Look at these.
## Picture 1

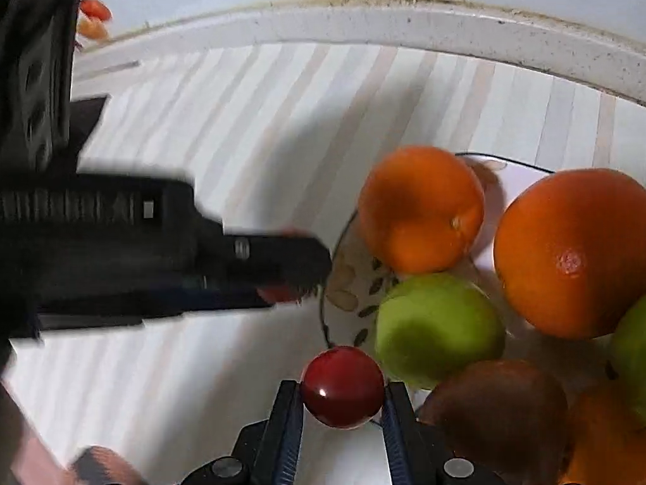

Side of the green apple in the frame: right.
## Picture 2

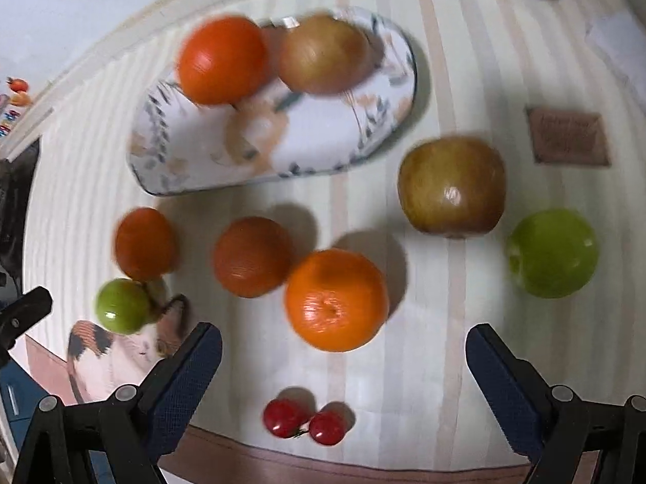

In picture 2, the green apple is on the right.
